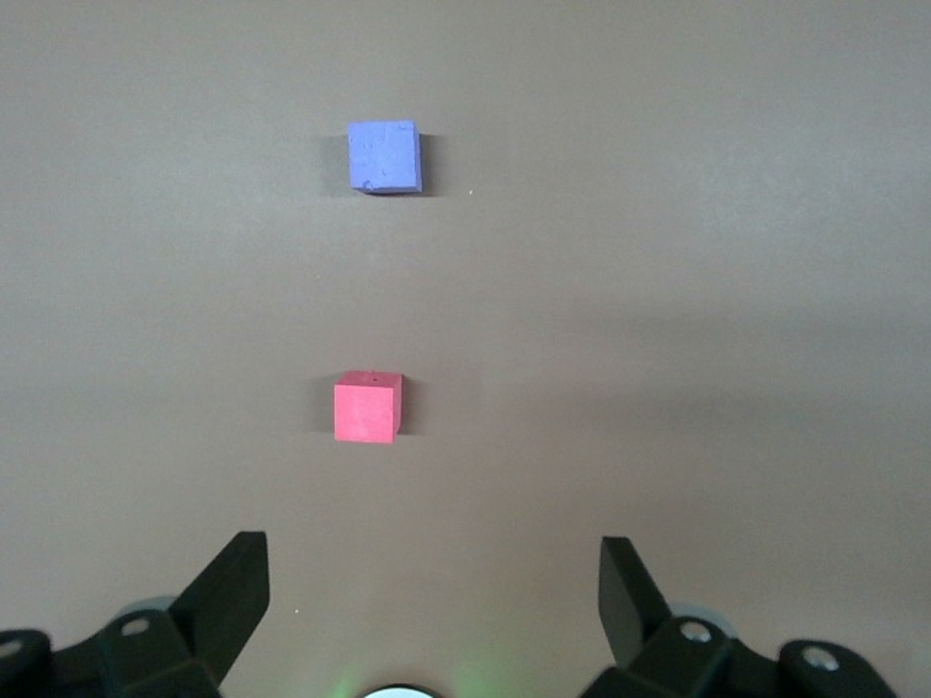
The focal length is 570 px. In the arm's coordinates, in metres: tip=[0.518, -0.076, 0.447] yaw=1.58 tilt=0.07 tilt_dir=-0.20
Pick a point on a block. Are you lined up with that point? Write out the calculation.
Block: pixel (383, 146)
Where the gripper would land: (466, 347)
Gap right in the picture ~ -0.073 m
Gap up in the picture ~ 0.198 m
Picture right, in the arm's axes = (cos(yaw), sin(yaw)) = (cos(1.58), sin(1.58)) = (-0.009, 1.000)
Picture up, in the arm's axes = (-sin(yaw), cos(yaw)) = (-1.000, -0.009)
Move = gap right * picture right + gap up * picture up = -0.073 * (-0.009, 1.000) + 0.198 * (-1.000, -0.009) = (-0.197, -0.075) m
Goal = tip + move = (0.518, -0.076) + (-0.197, -0.075) = (0.321, -0.151) m
Distance to move = sqrt((-0.197)**2 + (-0.075)**2) = 0.211 m
Lined up (within 0.02 m)? 0.211 >= 0.02, so no
